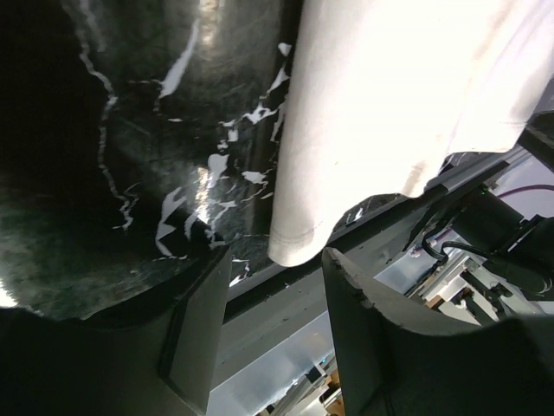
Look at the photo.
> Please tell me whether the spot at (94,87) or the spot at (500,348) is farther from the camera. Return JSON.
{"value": "spot at (94,87)"}
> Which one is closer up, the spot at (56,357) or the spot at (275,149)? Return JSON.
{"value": "spot at (56,357)"}
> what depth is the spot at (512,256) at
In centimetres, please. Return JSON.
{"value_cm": 36.2}
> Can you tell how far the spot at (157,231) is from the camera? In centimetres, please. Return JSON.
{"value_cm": 11.5}
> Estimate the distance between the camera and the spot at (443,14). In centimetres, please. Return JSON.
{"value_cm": 11.7}
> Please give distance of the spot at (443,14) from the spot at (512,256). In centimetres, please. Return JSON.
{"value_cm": 33.5}
